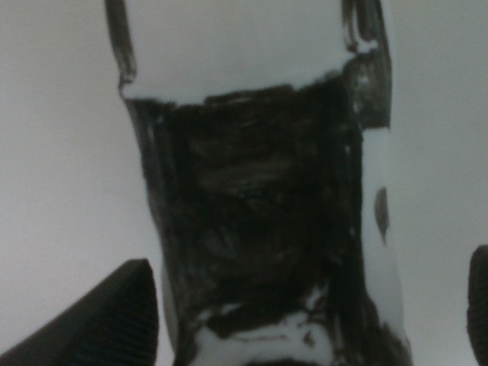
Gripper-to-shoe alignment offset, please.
Left 0.9 centimeters / up 4.1 centimeters.
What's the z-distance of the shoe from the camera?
8.2 centimeters.
